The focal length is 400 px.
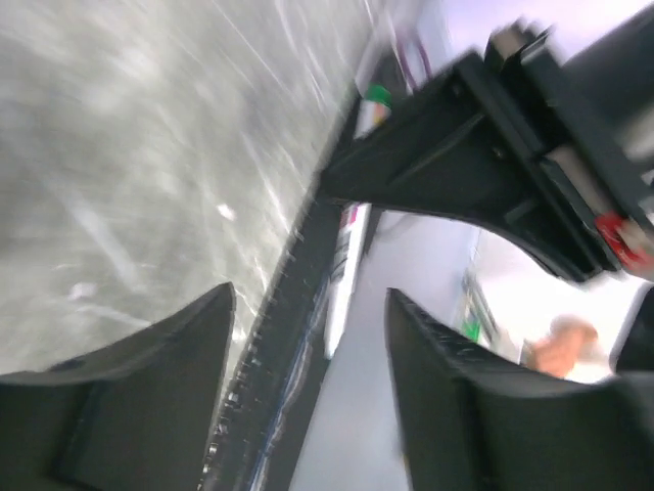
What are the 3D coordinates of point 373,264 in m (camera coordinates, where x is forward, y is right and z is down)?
(0.467, 0.056, 0.019)

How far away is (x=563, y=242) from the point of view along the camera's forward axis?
0.495 feet

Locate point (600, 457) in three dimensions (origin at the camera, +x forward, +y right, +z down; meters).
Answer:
(0.042, 0.029, 0.022)

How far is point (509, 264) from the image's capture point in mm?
907

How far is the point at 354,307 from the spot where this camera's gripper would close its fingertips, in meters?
0.292

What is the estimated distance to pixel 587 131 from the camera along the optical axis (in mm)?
137

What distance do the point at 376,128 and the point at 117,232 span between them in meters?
0.153

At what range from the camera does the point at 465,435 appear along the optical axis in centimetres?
7.3

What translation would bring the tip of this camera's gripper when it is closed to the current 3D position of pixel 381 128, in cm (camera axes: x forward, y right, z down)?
(2.6, 3.0, -7.0)

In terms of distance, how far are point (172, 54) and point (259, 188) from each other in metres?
0.108

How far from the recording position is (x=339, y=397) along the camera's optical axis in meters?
0.426

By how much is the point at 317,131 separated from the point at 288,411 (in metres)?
0.253

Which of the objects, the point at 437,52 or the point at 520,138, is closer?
the point at 520,138

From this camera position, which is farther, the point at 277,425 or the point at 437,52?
the point at 437,52

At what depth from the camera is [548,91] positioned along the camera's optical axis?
0.458 ft

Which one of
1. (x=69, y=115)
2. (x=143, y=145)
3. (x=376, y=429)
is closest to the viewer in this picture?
(x=69, y=115)

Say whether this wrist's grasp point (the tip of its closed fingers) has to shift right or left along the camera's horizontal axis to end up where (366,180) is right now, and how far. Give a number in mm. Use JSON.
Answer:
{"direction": "right", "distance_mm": 24}

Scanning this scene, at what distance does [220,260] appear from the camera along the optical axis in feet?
0.936

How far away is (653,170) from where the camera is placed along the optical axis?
0.497 ft

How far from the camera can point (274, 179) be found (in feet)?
1.061

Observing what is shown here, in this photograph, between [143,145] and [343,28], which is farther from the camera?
[343,28]

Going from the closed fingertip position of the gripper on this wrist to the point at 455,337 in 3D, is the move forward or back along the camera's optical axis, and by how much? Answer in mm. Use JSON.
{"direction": "back", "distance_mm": 54}

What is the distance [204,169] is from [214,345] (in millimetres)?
167

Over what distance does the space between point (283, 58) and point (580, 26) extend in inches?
18.57

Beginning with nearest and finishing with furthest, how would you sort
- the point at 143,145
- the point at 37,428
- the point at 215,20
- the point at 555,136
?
1. the point at 37,428
2. the point at 555,136
3. the point at 143,145
4. the point at 215,20

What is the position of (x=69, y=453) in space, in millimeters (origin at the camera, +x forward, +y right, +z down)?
(63, -40, 33)

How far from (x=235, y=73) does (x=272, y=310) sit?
7.23 inches
